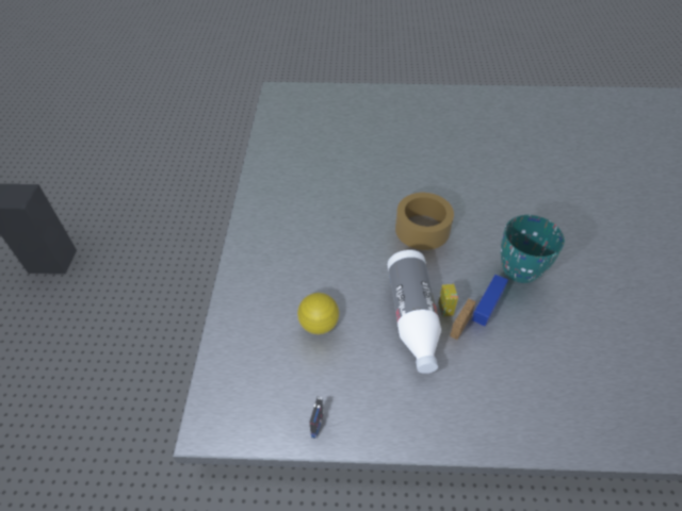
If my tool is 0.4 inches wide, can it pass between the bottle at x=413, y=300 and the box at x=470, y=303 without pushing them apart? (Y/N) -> Y
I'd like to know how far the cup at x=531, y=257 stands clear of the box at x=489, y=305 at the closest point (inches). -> Approximately 0.7 inches
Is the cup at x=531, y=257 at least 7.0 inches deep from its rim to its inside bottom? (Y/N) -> N
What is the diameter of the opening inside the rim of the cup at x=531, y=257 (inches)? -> Approximately 3.7 inches
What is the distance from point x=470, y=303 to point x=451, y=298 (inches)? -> Approximately 1.3 inches
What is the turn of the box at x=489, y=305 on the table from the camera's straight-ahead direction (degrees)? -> Approximately 32 deg
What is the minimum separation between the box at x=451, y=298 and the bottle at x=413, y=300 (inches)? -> Approximately 0.6 inches
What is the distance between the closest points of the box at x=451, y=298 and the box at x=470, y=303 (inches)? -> Approximately 0.5 inches
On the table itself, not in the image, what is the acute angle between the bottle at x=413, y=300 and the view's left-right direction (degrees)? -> Approximately 86 deg
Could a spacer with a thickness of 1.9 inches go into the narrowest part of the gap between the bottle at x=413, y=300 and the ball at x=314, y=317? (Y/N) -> Y
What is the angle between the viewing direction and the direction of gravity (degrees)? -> Approximately 41 deg
